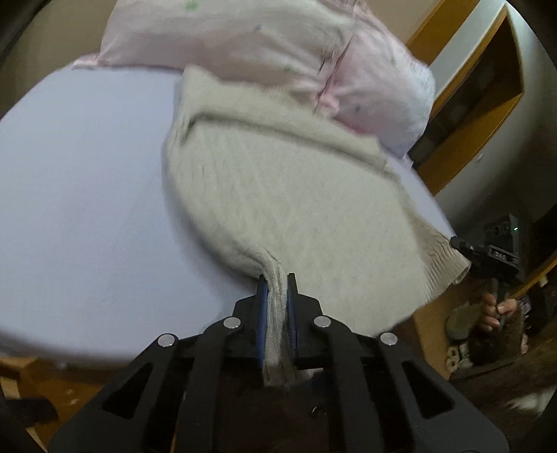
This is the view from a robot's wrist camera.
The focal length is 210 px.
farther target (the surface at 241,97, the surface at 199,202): surface at 241,97
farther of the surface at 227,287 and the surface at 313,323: surface at 227,287
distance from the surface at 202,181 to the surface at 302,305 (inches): 5.2
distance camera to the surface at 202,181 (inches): 6.8
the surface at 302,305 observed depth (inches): 3.7
